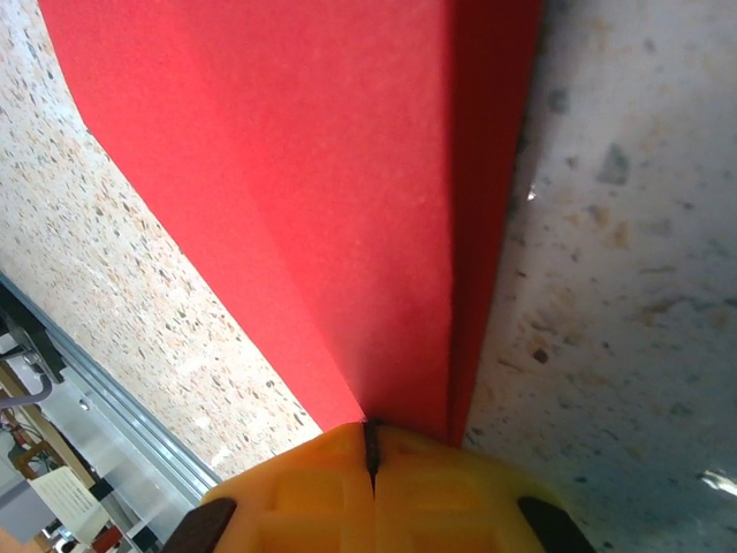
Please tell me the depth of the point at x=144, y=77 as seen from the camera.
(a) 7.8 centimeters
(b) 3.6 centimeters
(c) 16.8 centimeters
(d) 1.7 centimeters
a
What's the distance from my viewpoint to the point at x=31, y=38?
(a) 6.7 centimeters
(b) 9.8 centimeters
b
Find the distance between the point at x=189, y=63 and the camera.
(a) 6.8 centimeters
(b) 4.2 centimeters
a
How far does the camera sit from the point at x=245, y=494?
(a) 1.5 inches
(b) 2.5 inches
b
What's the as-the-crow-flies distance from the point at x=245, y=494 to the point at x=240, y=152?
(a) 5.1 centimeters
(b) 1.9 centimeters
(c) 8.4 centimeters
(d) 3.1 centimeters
a
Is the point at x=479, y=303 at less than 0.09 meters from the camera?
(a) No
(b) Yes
b
